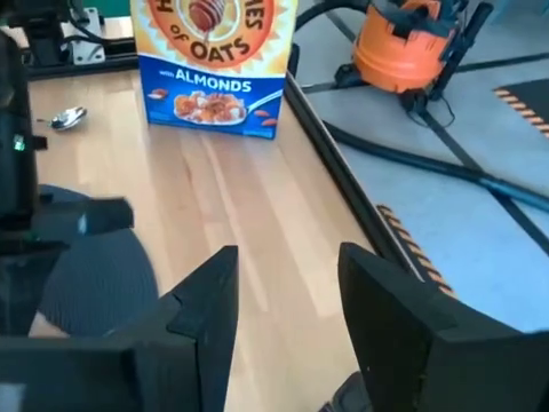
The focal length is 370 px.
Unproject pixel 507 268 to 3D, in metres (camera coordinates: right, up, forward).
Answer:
(0.895, -0.241, 1.514)

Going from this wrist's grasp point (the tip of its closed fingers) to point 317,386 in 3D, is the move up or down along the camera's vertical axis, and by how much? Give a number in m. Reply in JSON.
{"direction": "down", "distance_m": 0.155}

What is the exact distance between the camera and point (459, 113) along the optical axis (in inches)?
83.69

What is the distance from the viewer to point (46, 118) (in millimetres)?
538

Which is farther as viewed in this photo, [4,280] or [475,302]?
[475,302]

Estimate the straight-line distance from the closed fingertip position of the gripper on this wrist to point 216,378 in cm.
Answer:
4.2

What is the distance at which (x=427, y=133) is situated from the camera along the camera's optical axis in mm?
1980

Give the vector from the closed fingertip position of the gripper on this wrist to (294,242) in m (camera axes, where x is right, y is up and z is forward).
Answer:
(0.021, -0.026, 0.350)

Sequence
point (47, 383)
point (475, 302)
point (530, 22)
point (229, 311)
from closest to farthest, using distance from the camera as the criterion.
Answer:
point (47, 383)
point (229, 311)
point (475, 302)
point (530, 22)

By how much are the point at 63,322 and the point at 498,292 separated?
1509mm

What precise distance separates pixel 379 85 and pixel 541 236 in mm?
1035

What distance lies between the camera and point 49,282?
0.383 meters

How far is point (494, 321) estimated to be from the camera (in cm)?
6.7

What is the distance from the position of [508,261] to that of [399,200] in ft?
1.521

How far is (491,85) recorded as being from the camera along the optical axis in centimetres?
235.9

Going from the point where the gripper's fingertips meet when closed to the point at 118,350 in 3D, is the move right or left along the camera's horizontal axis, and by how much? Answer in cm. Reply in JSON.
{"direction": "left", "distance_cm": 1.6}

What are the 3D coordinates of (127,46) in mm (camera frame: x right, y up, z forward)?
(-267, 290, 653)

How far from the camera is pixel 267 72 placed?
46.4 cm

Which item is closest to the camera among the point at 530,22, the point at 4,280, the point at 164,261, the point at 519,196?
the point at 4,280

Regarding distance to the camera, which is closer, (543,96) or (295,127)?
(295,127)

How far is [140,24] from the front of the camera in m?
0.432

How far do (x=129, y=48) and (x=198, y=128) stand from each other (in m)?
0.248

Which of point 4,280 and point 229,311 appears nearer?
point 229,311

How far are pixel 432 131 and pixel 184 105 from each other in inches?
69.94

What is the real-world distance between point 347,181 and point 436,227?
1.230 metres

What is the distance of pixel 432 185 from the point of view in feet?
5.729

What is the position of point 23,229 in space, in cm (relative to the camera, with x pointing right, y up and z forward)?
(-15.2, -1.4, 21.4)
